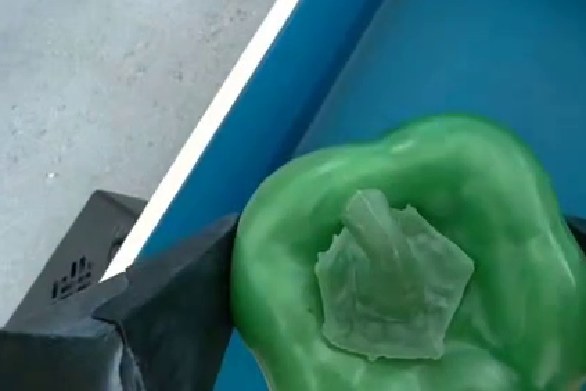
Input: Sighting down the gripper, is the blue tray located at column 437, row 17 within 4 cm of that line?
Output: No
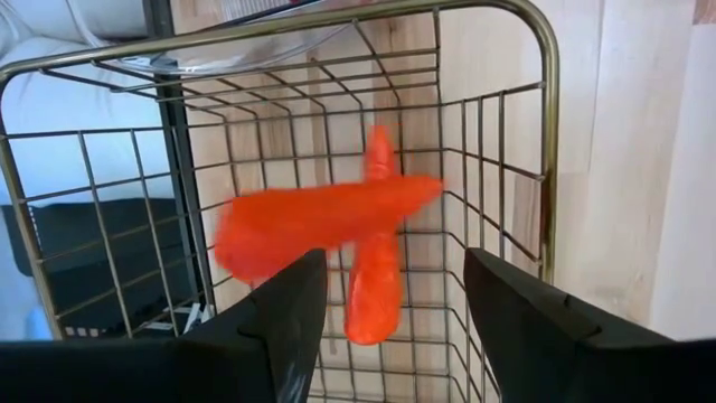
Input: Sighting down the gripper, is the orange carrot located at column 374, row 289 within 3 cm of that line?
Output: No
